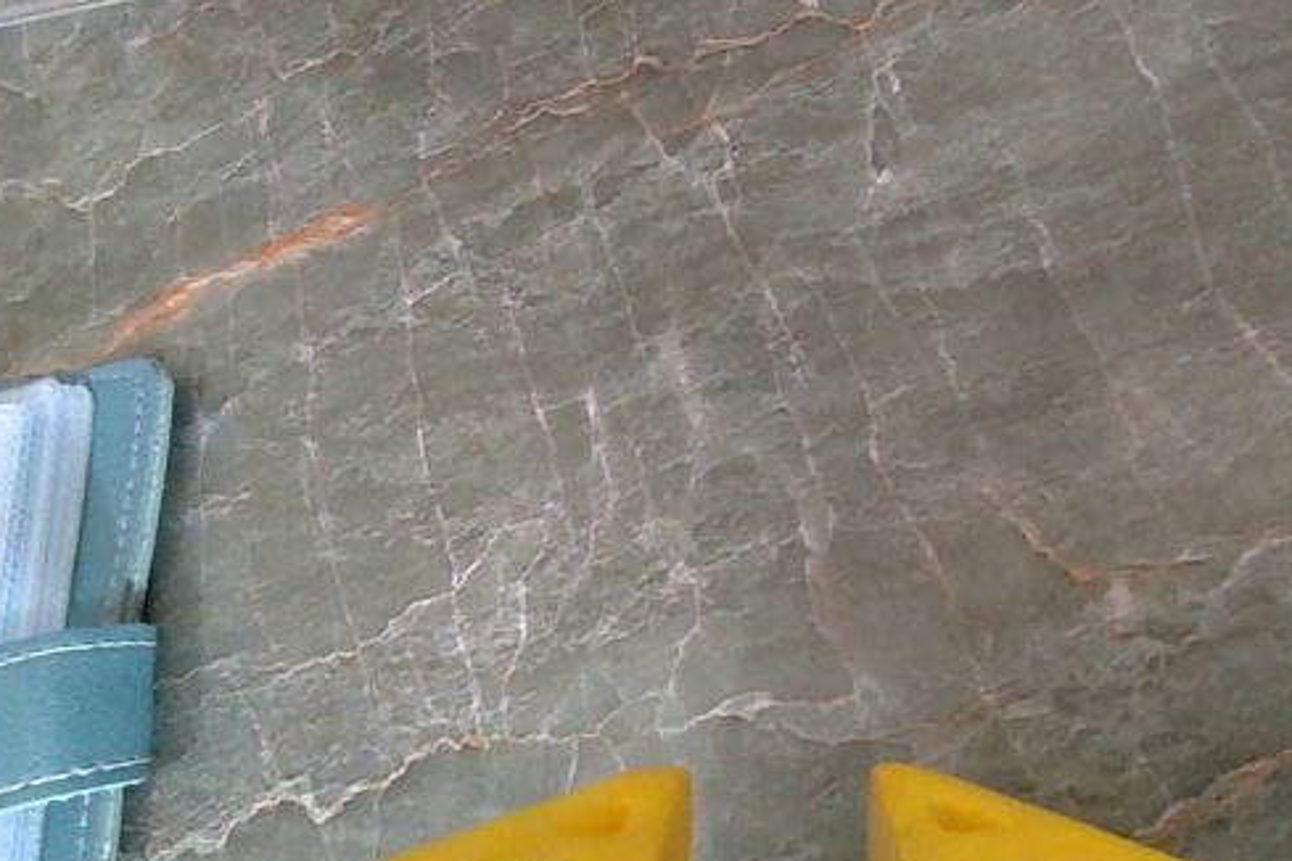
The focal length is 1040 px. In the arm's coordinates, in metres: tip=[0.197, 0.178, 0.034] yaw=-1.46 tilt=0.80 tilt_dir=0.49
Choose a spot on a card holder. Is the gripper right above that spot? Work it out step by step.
Card holder: pixel (30, 703)
Where the gripper would land: (856, 797)
Error right in the image ≈ -0.106 m
Error up in the image ≈ 0.010 m
Image right, in the arm's axes = (cos(yaw), sin(yaw)) = (cos(-1.46), sin(-1.46)) = (0.111, -0.994)
Image up, in the arm's axes = (-sin(yaw), cos(yaw)) = (0.994, 0.111)
Move = error right × image right + error up × image up = -0.106 × (0.111, -0.994) + 0.010 × (0.994, 0.111) = (-0.002, 0.106) m
Goal = tip + move = (0.197, 0.178) + (-0.002, 0.106) = (0.195, 0.284) m
Distance to move = √((-0.002)² + 0.106²) = 0.106 m
Lined up (within 0.02 m)? 0.106 ≥ 0.02, so no
